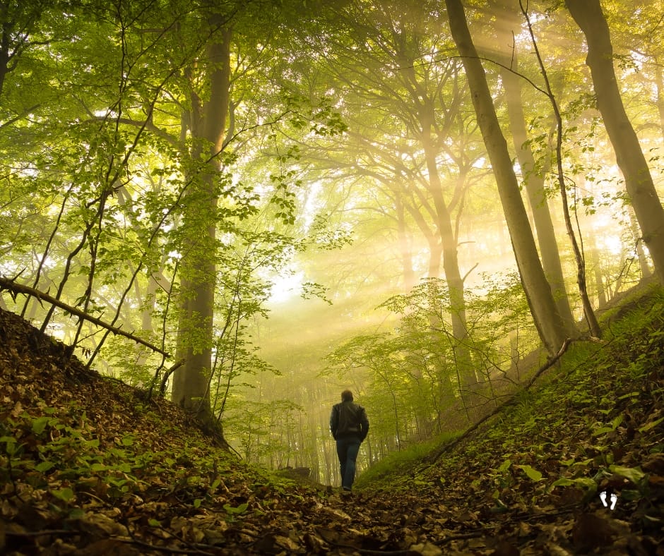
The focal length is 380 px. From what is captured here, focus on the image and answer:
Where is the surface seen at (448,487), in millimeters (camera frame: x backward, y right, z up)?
(-4051, 1235, -2225)

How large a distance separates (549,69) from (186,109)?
13.3 m

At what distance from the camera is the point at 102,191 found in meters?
5.16

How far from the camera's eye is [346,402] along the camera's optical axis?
7.07 meters

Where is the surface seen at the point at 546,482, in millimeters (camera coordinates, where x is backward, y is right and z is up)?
(-2539, 1428, -1367)

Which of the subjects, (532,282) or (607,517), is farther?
(532,282)

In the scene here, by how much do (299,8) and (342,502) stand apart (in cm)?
1034

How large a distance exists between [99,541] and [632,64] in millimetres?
11215

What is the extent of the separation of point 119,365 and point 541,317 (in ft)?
26.6

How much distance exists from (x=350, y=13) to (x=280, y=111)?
422 cm

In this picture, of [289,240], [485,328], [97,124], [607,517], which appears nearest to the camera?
[607,517]

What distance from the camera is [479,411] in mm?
9352

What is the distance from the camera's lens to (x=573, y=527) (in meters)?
1.52

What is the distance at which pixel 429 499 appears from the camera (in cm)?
368

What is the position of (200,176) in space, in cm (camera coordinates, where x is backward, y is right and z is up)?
(-631, -218, 169)

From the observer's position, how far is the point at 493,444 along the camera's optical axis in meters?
4.74

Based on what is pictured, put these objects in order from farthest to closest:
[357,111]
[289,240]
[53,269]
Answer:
1. [53,269]
2. [357,111]
3. [289,240]

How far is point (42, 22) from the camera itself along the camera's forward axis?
920 cm

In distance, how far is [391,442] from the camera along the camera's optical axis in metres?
19.9

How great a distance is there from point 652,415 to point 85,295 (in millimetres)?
5915

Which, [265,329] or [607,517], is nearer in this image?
[607,517]

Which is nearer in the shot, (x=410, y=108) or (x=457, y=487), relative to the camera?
(x=457, y=487)

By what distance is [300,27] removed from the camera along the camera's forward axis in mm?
10102
